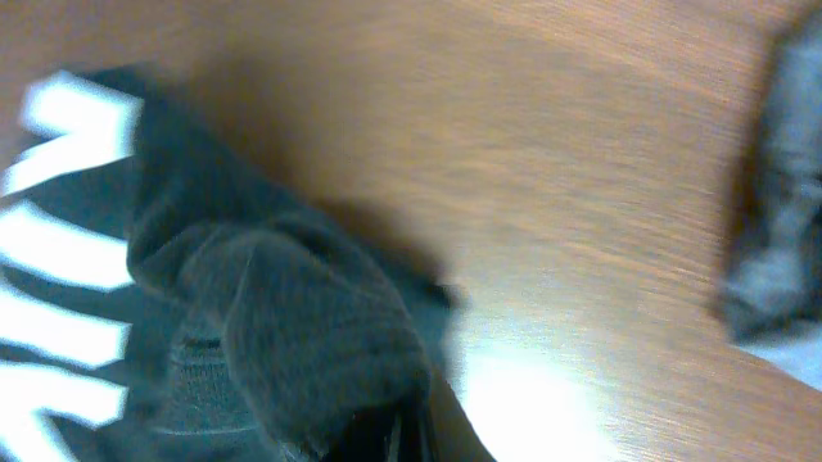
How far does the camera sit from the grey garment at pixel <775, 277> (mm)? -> 204 mm.
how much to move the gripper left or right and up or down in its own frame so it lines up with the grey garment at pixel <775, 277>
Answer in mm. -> 181 mm to the right, then 35 mm down.
